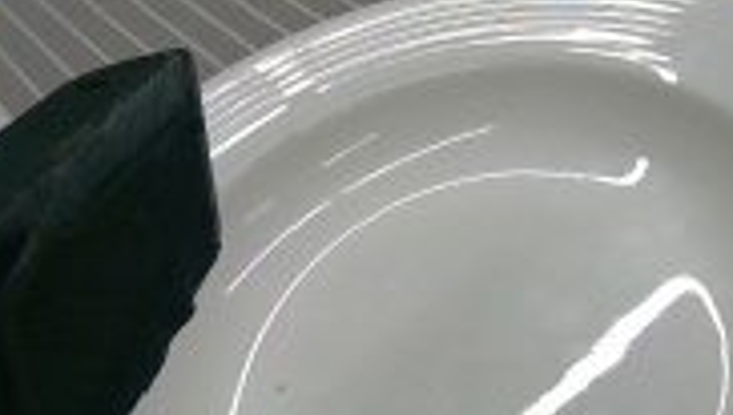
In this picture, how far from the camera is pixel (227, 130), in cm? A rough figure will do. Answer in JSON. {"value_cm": 24}
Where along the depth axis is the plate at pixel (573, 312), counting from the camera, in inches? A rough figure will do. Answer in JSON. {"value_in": 8}
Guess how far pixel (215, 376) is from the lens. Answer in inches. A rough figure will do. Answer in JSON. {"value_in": 8}
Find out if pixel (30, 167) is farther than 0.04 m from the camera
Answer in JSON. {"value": true}
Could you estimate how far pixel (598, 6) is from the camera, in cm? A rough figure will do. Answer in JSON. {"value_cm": 23}
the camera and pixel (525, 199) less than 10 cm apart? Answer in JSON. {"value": false}
